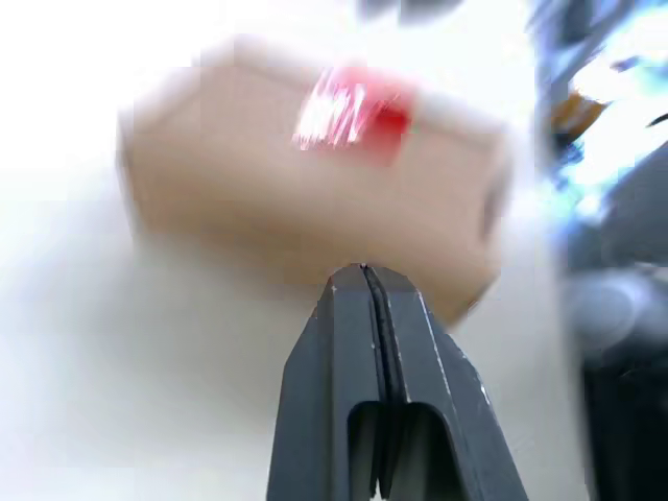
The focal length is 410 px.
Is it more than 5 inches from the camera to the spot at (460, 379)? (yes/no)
no
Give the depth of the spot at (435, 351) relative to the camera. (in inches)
2.5 inches
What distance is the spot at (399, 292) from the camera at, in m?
0.073 metres
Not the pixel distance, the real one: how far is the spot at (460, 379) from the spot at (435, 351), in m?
0.005 metres
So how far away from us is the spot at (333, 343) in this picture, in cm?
6.2 centimetres
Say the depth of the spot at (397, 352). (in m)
0.062 metres
